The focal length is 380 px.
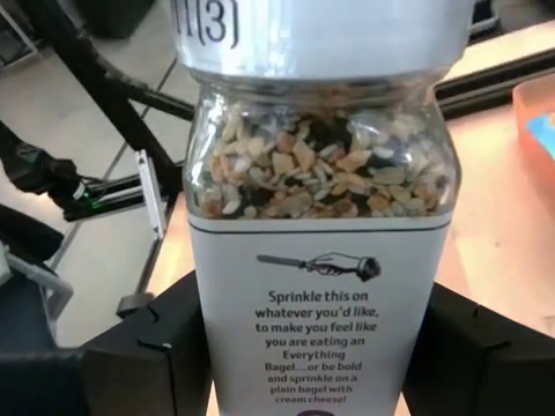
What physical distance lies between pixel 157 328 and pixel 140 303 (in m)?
0.500

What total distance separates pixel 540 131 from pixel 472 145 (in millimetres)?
163

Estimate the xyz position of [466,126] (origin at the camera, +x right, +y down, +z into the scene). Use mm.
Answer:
(261, -113, 528)

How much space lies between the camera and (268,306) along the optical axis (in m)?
0.065

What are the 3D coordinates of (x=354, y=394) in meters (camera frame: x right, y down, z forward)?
(0.015, 0.038, 0.075)

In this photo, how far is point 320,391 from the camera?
74mm

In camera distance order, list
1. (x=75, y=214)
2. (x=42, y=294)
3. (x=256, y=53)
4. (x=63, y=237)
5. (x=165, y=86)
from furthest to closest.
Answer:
(x=165, y=86) > (x=63, y=237) > (x=42, y=294) > (x=75, y=214) > (x=256, y=53)

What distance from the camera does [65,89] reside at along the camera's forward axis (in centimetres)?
438.7

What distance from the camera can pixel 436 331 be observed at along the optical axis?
0.072m

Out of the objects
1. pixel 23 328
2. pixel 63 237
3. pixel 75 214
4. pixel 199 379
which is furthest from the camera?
pixel 63 237

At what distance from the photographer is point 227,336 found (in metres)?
0.069

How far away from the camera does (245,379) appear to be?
73mm

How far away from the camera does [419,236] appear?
0.059 meters

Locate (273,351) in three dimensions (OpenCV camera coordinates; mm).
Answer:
(-1, 27, 69)

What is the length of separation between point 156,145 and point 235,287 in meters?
0.607

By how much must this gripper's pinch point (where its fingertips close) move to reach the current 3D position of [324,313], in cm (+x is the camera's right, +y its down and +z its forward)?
(0.3, -0.1, -4.4)

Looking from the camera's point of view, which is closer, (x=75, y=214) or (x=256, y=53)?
(x=256, y=53)

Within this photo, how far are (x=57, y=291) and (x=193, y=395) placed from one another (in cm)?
138.1

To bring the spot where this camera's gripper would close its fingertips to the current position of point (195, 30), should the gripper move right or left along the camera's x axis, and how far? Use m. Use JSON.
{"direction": "left", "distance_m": 0.016}

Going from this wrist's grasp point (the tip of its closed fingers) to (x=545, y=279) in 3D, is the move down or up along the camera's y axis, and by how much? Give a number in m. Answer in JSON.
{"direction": "down", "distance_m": 0.047}

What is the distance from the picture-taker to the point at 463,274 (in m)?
0.386

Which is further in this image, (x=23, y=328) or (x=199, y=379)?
(x=23, y=328)

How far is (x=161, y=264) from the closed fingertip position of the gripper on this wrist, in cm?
50.3

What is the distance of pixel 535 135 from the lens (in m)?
0.342

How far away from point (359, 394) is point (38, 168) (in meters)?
0.781

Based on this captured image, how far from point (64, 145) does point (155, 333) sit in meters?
3.752
